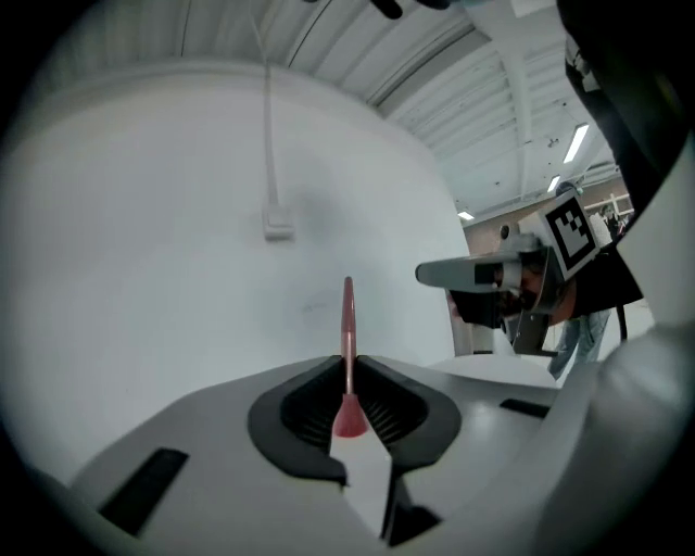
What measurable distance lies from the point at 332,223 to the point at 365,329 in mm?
414

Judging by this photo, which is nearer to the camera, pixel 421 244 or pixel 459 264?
pixel 459 264

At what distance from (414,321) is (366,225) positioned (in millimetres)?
523

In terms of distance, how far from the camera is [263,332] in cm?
39.7

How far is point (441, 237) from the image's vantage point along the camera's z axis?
3.876 ft

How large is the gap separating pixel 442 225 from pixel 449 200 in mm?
611

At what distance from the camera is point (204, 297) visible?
328mm

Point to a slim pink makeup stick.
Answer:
[345, 325]

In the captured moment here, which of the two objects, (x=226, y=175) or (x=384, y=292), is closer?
(x=226, y=175)

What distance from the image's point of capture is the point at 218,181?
0.37 metres

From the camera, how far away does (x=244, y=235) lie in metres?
0.41

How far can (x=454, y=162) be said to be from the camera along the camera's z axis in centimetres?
199.6

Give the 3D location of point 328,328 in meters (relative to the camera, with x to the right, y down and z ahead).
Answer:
(-0.063, 0.164, 0.508)

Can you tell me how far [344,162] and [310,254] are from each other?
0.52 meters

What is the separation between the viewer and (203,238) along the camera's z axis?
340 mm

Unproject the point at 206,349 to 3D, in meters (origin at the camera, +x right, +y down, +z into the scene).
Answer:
(-0.346, 0.176, 0.308)

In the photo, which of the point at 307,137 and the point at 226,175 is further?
the point at 307,137

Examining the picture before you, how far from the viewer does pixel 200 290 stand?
32.4 centimetres
